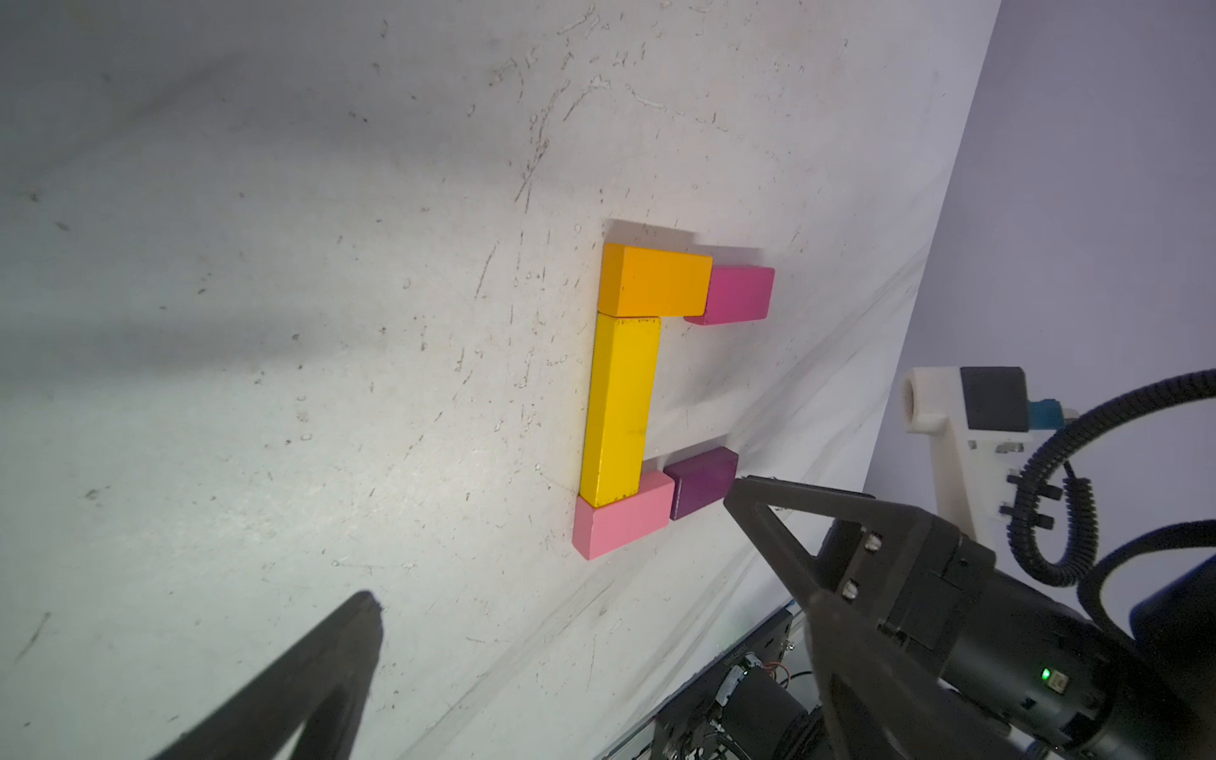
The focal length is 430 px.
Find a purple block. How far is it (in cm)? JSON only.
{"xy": [703, 476], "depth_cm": 27.0}
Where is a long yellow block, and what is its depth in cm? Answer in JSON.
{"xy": [627, 339], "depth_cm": 19.7}
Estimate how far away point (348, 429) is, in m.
0.148
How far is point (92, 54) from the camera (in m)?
0.095
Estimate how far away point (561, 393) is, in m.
0.201
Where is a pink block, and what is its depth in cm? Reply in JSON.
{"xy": [610, 526], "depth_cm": 22.5}
